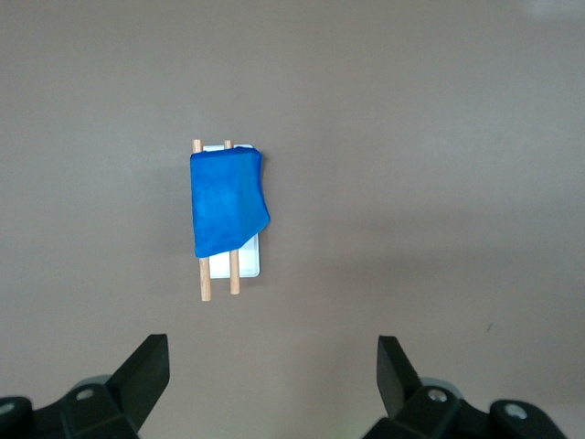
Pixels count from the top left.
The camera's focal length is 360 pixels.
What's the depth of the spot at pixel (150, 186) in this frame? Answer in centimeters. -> ~64 cm.
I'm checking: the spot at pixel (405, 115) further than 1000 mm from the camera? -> No.
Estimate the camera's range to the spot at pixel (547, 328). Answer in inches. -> ~27 in.
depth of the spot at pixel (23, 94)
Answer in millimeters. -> ~620 mm.
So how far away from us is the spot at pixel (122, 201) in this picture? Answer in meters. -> ~0.64 m.
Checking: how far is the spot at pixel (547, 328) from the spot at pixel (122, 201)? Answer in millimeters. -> ~850 mm.
